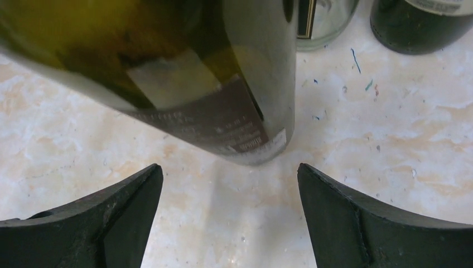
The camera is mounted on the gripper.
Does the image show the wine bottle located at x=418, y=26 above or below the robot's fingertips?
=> above
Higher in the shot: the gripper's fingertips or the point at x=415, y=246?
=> the gripper's fingertips
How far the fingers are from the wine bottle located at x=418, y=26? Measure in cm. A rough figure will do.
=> around 17 centimeters
